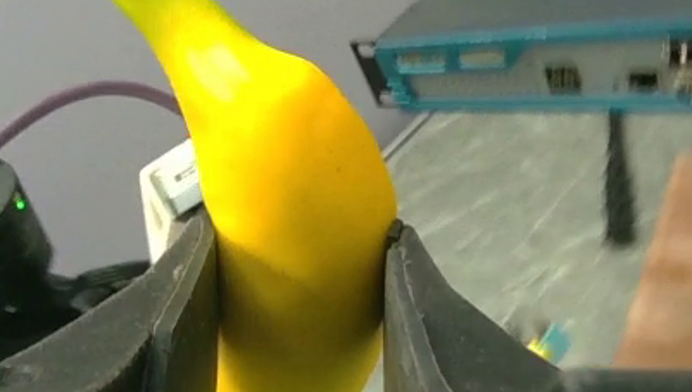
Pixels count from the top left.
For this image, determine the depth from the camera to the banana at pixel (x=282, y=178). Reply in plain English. Around 0.125 meters.
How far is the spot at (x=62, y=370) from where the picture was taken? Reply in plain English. 0.075 meters or so.
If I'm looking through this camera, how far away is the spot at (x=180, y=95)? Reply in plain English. Around 0.134 meters.
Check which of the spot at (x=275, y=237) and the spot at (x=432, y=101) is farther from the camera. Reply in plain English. The spot at (x=432, y=101) is the more distant one.
